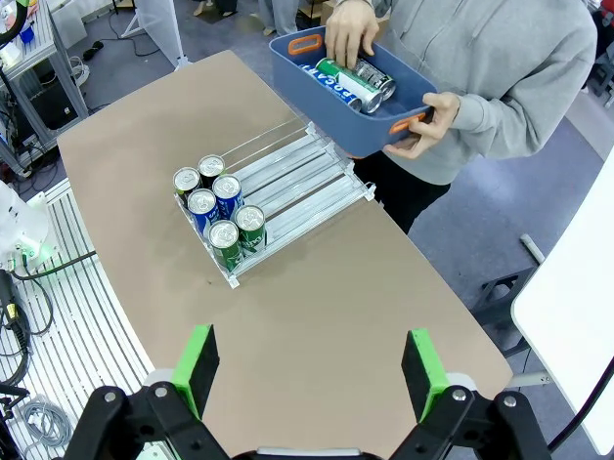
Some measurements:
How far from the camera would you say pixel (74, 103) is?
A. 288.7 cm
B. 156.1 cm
B
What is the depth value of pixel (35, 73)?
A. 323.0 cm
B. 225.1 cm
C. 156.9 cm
C
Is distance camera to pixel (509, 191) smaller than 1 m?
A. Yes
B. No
B
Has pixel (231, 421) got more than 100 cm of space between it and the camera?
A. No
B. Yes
A
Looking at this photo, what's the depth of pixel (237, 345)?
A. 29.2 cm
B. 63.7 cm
B
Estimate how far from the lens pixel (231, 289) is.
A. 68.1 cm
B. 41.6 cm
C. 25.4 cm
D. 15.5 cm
A
